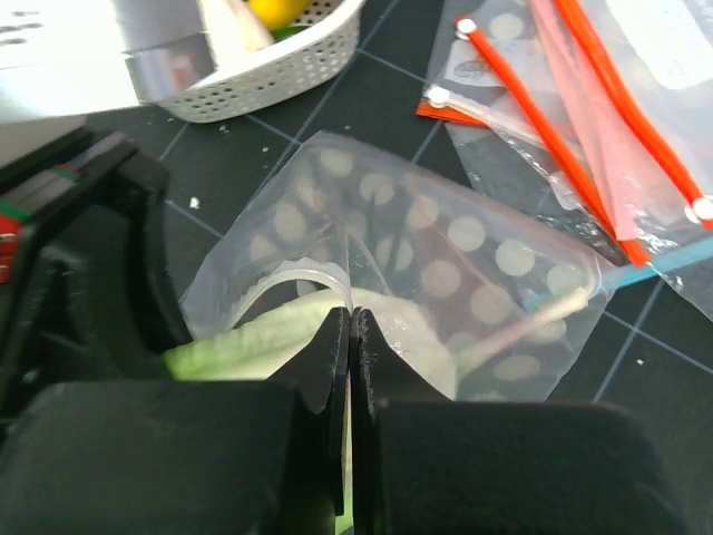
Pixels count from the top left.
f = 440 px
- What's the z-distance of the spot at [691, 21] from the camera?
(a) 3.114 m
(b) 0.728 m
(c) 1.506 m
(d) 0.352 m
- (d) 0.352 m
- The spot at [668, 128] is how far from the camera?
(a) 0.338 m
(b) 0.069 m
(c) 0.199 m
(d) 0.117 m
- (a) 0.338 m
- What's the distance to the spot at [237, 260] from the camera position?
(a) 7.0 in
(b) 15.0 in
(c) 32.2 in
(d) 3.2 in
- (b) 15.0 in
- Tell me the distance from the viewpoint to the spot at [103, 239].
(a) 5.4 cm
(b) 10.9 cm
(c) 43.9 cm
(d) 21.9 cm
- (b) 10.9 cm
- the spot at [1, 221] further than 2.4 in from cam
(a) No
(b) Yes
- (b) Yes
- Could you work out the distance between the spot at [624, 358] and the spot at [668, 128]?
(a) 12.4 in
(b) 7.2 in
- (b) 7.2 in
